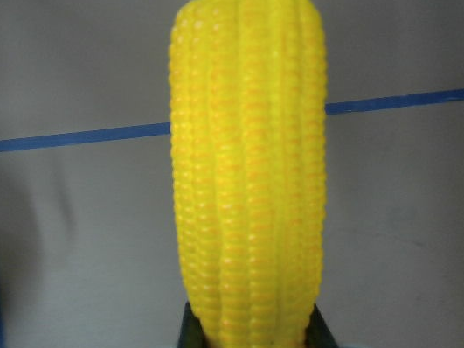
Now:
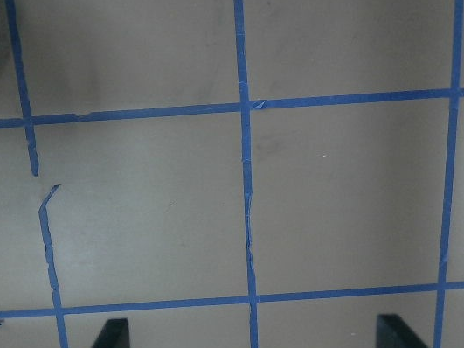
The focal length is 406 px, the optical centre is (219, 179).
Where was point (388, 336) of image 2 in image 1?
on the gripper
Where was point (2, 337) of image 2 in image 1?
out of view
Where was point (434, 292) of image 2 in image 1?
out of view
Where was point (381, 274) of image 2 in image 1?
out of view
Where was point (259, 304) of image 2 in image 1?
out of view
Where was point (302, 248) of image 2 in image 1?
out of view
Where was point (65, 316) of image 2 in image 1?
out of view
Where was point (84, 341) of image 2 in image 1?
out of view
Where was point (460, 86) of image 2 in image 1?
out of view
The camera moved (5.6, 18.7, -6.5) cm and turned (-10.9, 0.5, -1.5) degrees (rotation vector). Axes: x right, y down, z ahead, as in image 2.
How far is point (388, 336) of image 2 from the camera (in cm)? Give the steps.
Same point in image 1: it moves with the camera, so can't triangulate
Depth by eye ≈ 13.4 cm
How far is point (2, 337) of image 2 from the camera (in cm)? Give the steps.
Same point in image 1: out of view, so can't triangulate
Depth by eye ≈ 52.0 cm
